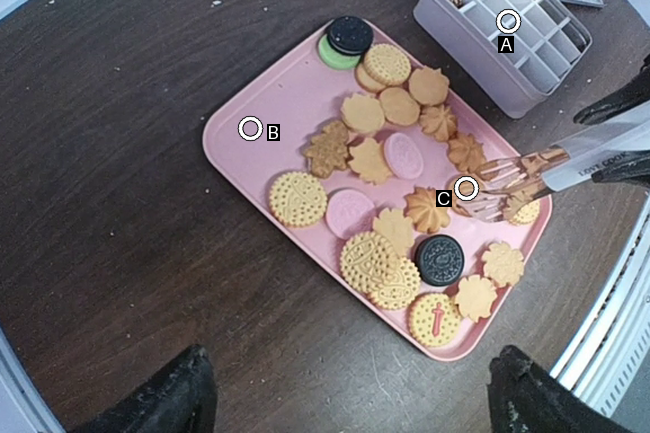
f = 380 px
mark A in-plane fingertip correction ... 18.0 cm right / 8.8 cm up.
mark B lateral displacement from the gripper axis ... 9.1 cm left.
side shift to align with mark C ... 10.6 cm right.
